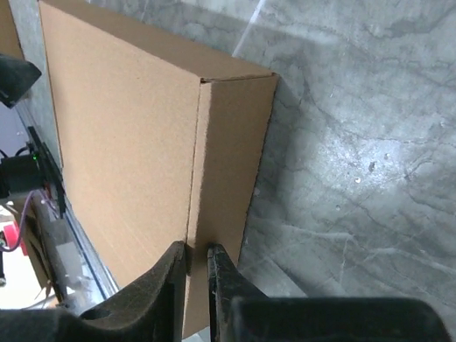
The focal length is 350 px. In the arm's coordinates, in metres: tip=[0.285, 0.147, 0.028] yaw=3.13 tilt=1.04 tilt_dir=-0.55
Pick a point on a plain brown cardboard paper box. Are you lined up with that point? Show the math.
Plain brown cardboard paper box: pixel (163, 115)
Where the gripper would land if lowered straight down: (206, 246)
Offset right in the picture ~ -0.012 m
Offset up in the picture ~ 0.055 m
Picture right, in the arm's axes = (cos(yaw), sin(yaw)) = (cos(3.13), sin(3.13)) = (-1.000, 0.012)
Picture up, in the arm's axes = (-sin(yaw), cos(yaw)) = (-0.012, -1.000)
Move = offset right * picture right + offset up * picture up = -0.012 * (-1.000, 0.012) + 0.055 * (-0.012, -1.000) = (0.011, -0.055) m
Target = tip + move = (0.285, 0.147) + (0.011, -0.055) = (0.296, 0.092) m
Length of the move = sqrt(0.011**2 + (-0.055)**2) = 0.056 m
Lined up (within 0.02 m)? 0.056 >= 0.02, so no
